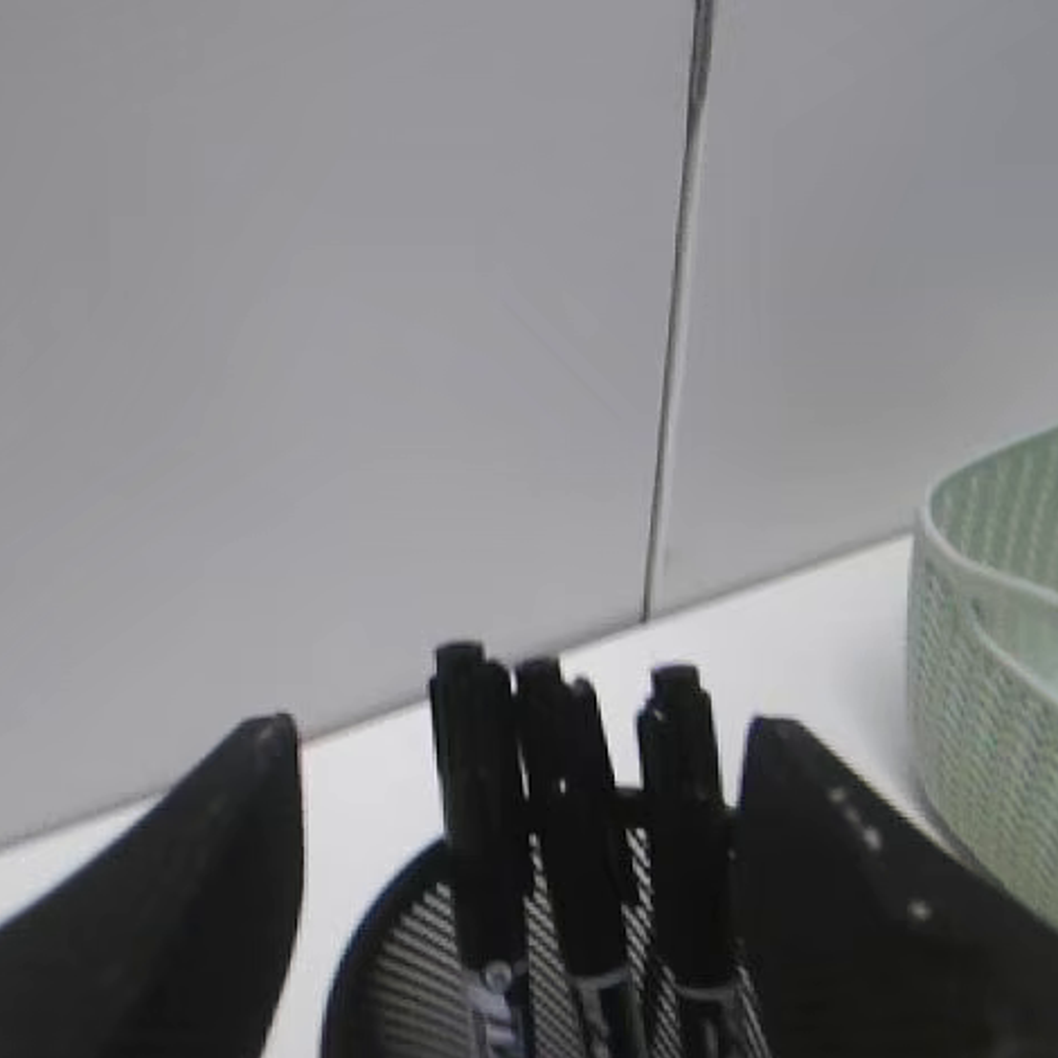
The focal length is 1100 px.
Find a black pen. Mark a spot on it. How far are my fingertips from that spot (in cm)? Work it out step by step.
Where the fingertips would meet: at (514, 791), depth ~ 12.0 cm
Black pen: at (489, 912), depth ~ 15.7 cm
Forward = object depth - fingertip depth = 15.7 - 12.0 = 3.7 cm
Right of the fingertips ~ -0.3 cm
Down from the fingertips ~ 2.7 cm
Straight-line distance = sqrt(forward**2 + right**2 + down**2) = sqrt(3.7**2 + (-0.3)**2 + 2.7**2) = 4.6 cm
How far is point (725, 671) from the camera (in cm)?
34.1
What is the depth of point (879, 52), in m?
0.301
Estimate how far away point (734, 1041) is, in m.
0.155
